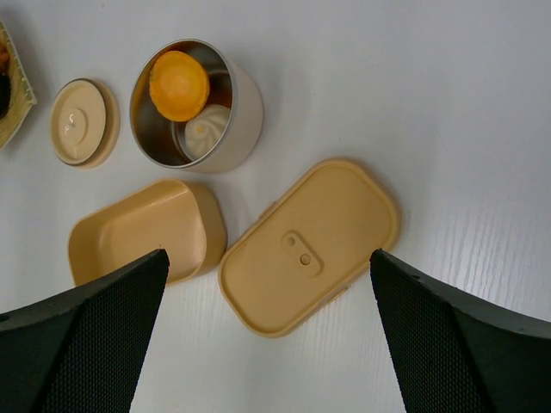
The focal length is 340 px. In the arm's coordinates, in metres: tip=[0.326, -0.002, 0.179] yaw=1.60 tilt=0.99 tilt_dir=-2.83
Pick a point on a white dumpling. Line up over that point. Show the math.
White dumpling: at (205, 128)
Going straight down, the gripper lands at: (338, 242)
Error right in the image ≈ -0.116 m
Error up in the image ≈ 0.103 m
Image right, in the arm's axes = (cos(yaw), sin(yaw)) = (cos(1.60), sin(1.60)) = (-0.029, 1.000)
Image up, in the arm's axes = (-sin(yaw), cos(yaw)) = (-1.000, -0.029)
Move = error right × image right + error up × image up = -0.116 × (-0.029, 1.000) + 0.103 × (-1.000, -0.029) = (-0.100, -0.119) m
New position = tip + move = (0.326, -0.002) + (-0.100, -0.119) = (0.226, -0.121) m
Length of the move = √((-0.100)² + (-0.119)²) = 0.155 m
Lined up before the move (within 0.02 m)? 0.155 ≥ 0.02, so no
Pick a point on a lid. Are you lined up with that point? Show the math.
Lid: at (312, 243)
Going straight down, the gripper lands at: (338, 242)
Error right in the image ≈ -0.024 m
Error up in the image ≈ -0.001 m
Image right, in the arm's axes = (cos(yaw), sin(yaw)) = (cos(1.60), sin(1.60)) = (-0.029, 1.000)
Image up, in the arm's axes = (-sin(yaw), cos(yaw)) = (-1.000, -0.029)
Move = error right × image right + error up × image up = -0.024 × (-0.029, 1.000) + (-0.001) × (-1.000, -0.029) = (0.002, -0.024) m
New position = tip + move = (0.326, -0.002) + (0.002, -0.024) = (0.328, -0.026) m
Length of the move = √(0.002² + (-0.024)²) = 0.024 m
Lined up (within 0.02 m)? 0.024 ≥ 0.02, so no
